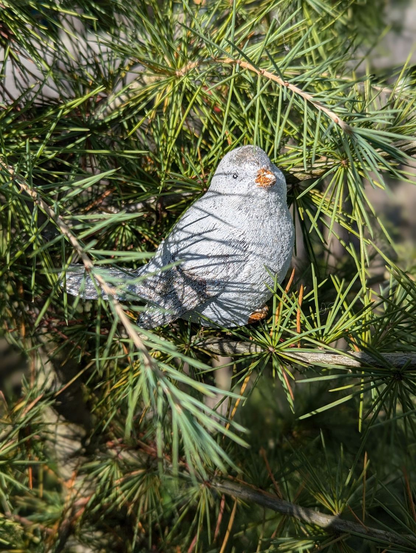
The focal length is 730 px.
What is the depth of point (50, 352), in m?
0.420
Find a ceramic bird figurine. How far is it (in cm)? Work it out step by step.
Location: (213, 251)
Opposite edges: (137, 319), (284, 195)
Span in the image = sqrt((284 - 137)**2 + (319 - 195)**2) = 192 px
Physical span ~ 9.2 cm
Depth = focal length * physical span / span in the image = 730 * 9.2 / 192 = 35.0 cm
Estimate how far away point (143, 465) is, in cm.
42.6
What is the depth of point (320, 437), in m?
0.485
